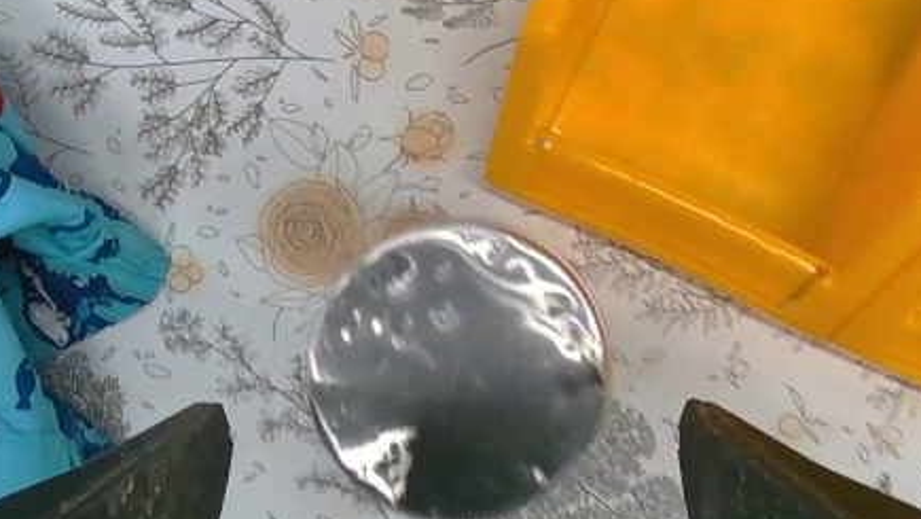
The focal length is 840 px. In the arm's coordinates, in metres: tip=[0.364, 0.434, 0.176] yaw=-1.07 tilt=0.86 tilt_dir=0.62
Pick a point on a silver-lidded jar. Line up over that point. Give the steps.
Silver-lidded jar: at (456, 354)
Where the gripper would land: (455, 420)
Offset right in the image ≈ 0.000 m
Offset up in the image ≈ 0.013 m
Image right, in the arm's axes = (cos(yaw), sin(yaw)) = (cos(-1.07), sin(-1.07)) = (0.480, -0.877)
Image up, in the arm's axes = (-sin(yaw), cos(yaw)) = (0.877, 0.480)
Move = offset right * image right + offset up * image up = 0.000 * (0.480, -0.877) + 0.013 * (0.877, 0.480) = (0.011, 0.006) m
New position = tip + move = (0.364, 0.434) + (0.011, 0.006) = (0.375, 0.440) m
Distance to move = sqrt(0.011^2 + 0.006^2) = 0.013 m
Lined up before moving (within 0.02 m)? 0.013 < 0.02, so yes
